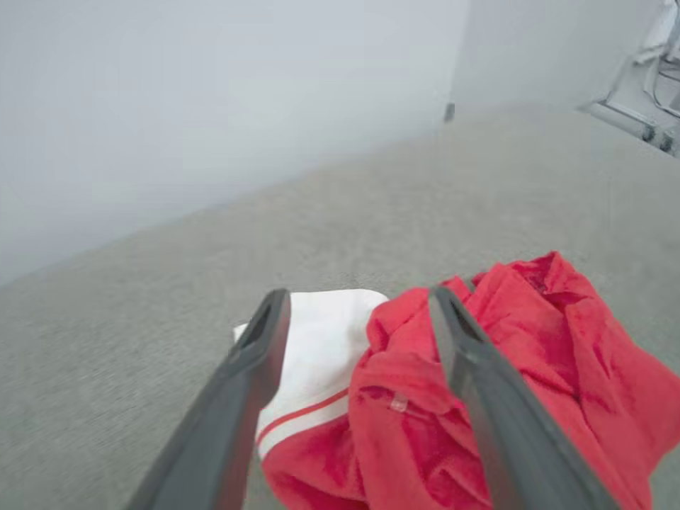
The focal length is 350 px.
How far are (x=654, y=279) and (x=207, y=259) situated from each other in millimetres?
385

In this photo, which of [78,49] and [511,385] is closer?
[511,385]

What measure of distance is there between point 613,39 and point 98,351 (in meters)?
1.337

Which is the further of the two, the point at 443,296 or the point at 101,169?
the point at 101,169

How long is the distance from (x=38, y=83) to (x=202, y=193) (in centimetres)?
20.4

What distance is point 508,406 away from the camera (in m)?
0.062

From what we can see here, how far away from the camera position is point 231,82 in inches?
16.45

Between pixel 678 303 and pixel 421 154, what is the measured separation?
0.282m

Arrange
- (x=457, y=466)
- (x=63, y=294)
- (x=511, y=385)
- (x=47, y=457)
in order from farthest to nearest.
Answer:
(x=63, y=294) > (x=47, y=457) > (x=457, y=466) > (x=511, y=385)

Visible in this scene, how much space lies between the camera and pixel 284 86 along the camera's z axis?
0.456m

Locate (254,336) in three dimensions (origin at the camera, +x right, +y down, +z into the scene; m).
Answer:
(-0.021, 0.020, 0.086)

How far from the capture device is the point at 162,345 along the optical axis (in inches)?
9.98

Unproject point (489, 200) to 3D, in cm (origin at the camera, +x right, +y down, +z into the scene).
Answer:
(15.0, -5.5, 33.9)

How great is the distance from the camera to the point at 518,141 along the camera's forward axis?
413 mm

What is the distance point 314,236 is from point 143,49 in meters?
0.264

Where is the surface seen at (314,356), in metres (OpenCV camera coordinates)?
(-0.015, 0.062, 0.214)

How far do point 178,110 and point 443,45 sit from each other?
1.405 feet

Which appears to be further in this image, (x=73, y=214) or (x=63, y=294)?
(x=73, y=214)

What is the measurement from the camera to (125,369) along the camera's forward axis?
0.801ft

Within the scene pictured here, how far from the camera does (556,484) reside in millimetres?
50

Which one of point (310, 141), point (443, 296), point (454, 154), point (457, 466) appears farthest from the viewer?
point (310, 141)

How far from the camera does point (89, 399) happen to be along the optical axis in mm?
232

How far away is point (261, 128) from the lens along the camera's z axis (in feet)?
1.566
